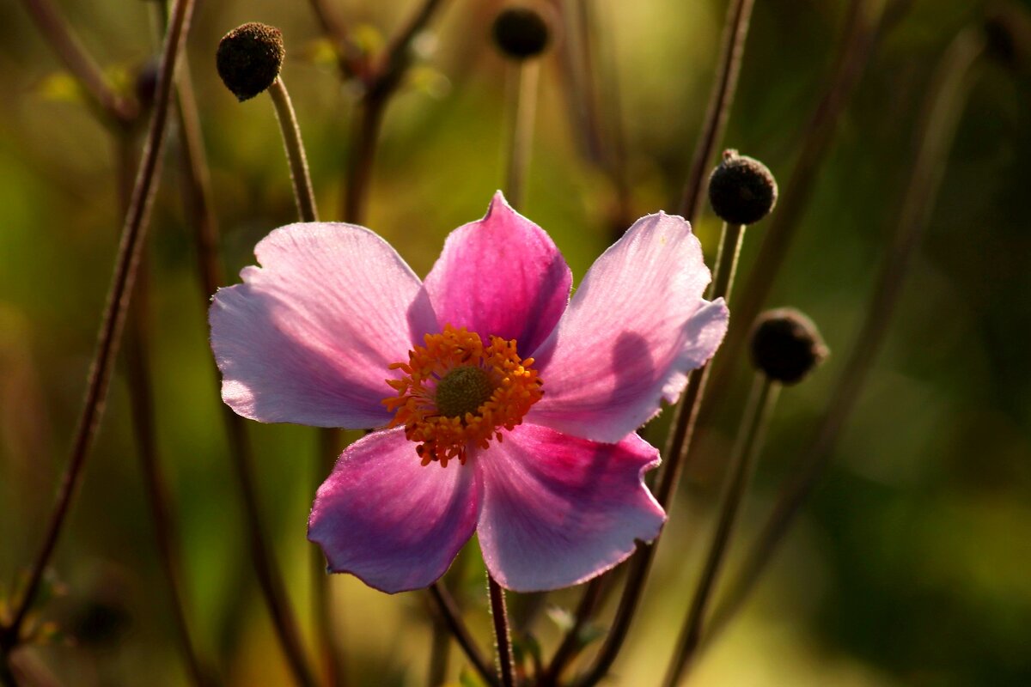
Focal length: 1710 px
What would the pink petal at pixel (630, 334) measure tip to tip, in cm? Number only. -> 2.9
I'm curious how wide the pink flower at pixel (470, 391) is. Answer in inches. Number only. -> 2.3
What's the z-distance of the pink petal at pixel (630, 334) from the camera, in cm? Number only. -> 21.3
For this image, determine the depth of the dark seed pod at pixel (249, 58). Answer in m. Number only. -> 0.201
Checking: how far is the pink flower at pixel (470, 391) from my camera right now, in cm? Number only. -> 22.1
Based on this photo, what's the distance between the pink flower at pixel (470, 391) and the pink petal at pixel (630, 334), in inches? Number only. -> 0.9
